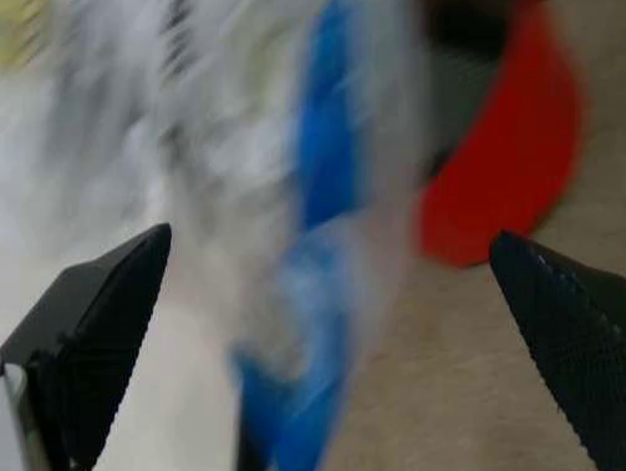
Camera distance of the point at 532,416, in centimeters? It's about 31.7 centimeters away.
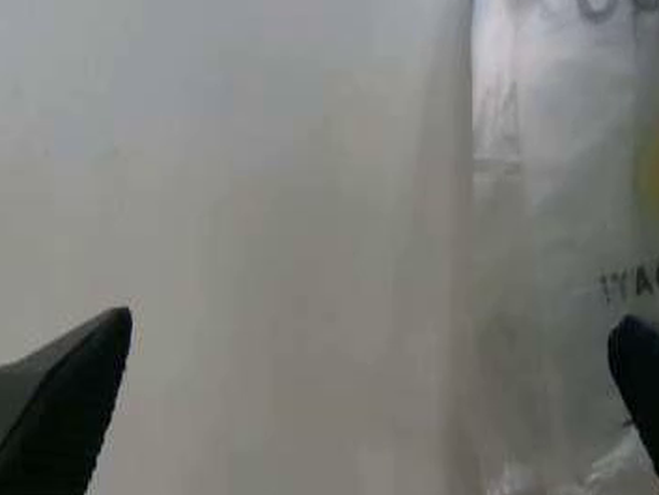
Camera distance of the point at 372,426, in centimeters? It's about 46.7 centimeters away.
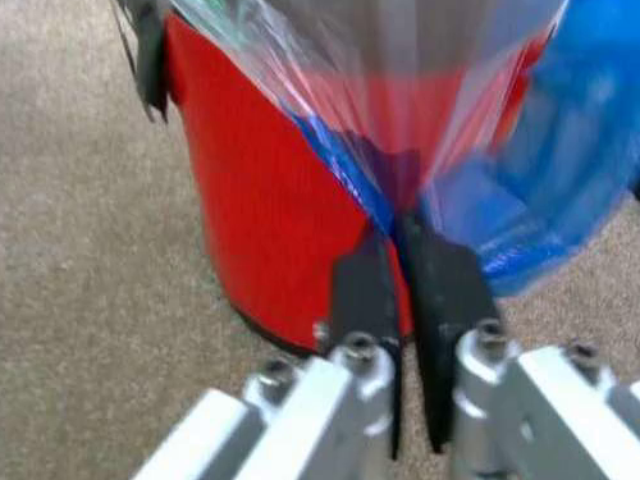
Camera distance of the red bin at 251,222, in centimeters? It's about 20.7 centimeters away.
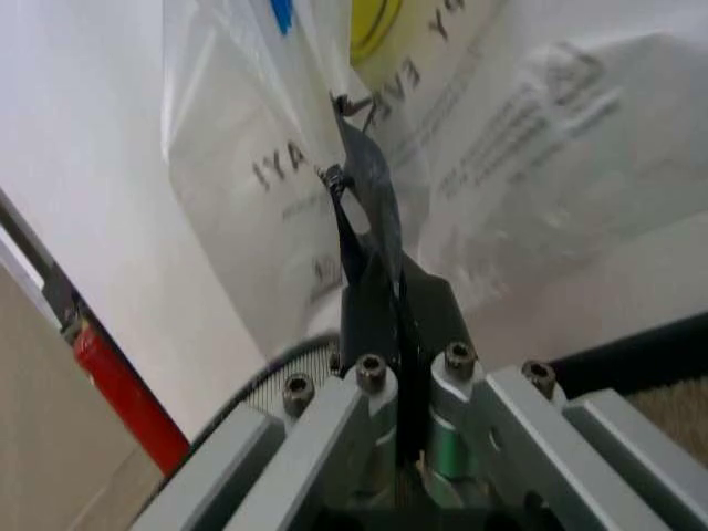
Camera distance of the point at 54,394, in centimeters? It's about 170.7 centimeters away.
